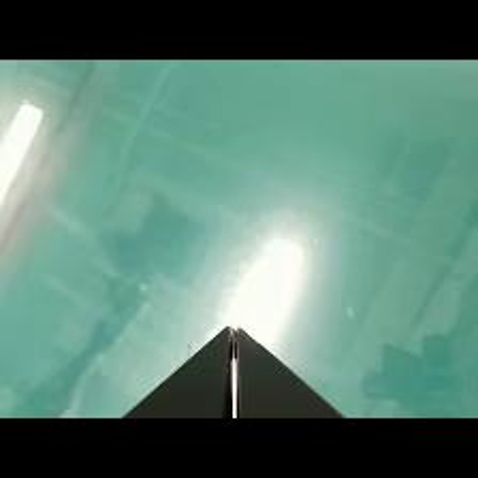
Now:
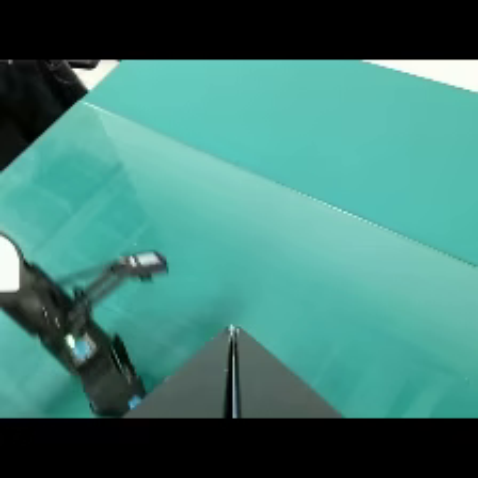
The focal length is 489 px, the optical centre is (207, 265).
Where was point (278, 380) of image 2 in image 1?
on the gripper
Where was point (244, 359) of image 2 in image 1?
on the gripper
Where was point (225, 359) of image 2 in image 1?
on the gripper
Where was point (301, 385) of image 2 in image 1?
on the gripper
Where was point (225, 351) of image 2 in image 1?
on the gripper
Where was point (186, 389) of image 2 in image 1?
on the gripper
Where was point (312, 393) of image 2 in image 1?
on the gripper
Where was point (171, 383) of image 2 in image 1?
on the gripper
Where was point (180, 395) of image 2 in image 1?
on the gripper
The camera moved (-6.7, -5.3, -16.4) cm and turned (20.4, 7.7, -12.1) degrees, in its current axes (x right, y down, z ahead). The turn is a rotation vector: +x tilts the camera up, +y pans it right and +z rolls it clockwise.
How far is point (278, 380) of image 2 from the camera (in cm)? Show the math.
Same point in image 1: it moves with the camera, so can't triangulate
Estimated depth: about 12.5 cm
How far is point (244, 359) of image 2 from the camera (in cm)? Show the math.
Same point in image 1: it moves with the camera, so can't triangulate
Estimated depth: about 14.2 cm
